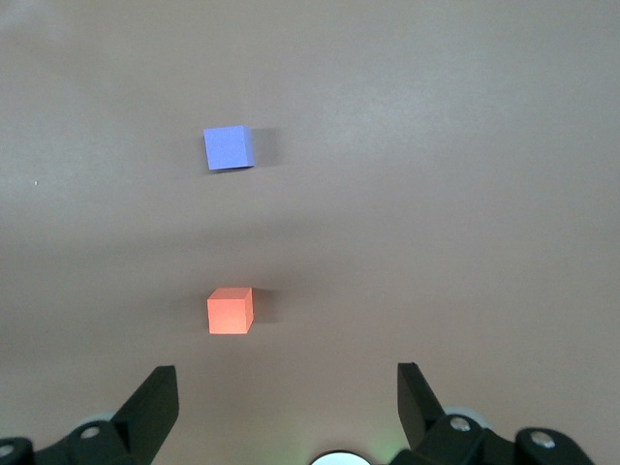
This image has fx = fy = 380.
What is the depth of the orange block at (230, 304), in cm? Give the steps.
Real size ≈ 7.7 cm
Opposite edges: (230, 288), (230, 333)
Size in pixels = 333 − 288 = 45 px
Depth = focal length × real size / size in pixels = 380 × 7.7 / 45 = 65.0 cm
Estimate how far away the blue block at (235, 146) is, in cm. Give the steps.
Real size ≈ 6.9 cm
Opposite edges: (206, 150), (252, 145)
Size in pixels = √((252 − 206)² + (150 − 145)²) = 46 px
Depth = focal length × real size / size in pixels = 380 × 6.9 / 46 = 57.0 cm
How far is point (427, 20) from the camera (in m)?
0.571
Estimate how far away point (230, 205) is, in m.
0.640
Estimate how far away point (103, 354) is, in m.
0.704
